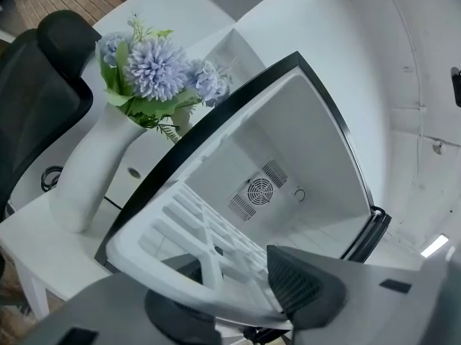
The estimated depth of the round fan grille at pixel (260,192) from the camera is 39 cm.
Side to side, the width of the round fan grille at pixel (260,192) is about 8 cm.
